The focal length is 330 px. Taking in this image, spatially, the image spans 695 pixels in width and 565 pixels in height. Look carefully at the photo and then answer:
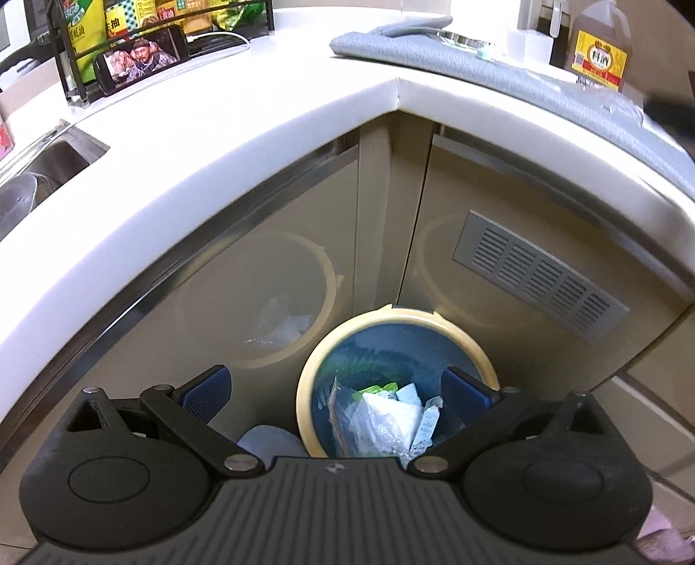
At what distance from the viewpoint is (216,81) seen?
0.931 feet

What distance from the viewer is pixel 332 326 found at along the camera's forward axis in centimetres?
49.5

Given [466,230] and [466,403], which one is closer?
[466,403]

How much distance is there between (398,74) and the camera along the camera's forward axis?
0.269 metres

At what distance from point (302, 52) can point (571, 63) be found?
564 millimetres

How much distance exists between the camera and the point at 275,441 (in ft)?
1.277

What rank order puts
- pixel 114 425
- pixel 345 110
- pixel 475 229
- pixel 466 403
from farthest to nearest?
pixel 475 229 → pixel 345 110 → pixel 466 403 → pixel 114 425

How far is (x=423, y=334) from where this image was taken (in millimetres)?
510

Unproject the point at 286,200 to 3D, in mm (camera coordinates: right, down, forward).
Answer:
(-42, -74, 254)

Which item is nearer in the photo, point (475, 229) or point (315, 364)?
point (475, 229)

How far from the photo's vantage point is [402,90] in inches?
10.73

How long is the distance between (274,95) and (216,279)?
0.157 metres

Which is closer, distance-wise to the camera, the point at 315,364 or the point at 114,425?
the point at 114,425

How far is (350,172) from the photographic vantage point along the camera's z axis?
31.1cm

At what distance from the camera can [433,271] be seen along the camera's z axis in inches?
17.81

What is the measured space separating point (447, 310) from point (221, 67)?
48.4 cm

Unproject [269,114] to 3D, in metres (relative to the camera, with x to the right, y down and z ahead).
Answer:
(-0.048, -0.125, 0.201)

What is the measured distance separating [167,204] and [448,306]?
0.424m

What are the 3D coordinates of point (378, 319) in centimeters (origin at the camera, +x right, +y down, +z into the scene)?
(6.2, 4.3, 48.8)

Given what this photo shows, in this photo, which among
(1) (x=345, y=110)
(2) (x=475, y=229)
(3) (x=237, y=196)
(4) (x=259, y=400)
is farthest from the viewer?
(4) (x=259, y=400)

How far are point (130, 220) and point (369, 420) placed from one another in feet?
1.825

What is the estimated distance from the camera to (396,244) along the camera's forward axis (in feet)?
1.530

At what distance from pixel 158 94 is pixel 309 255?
26.6cm
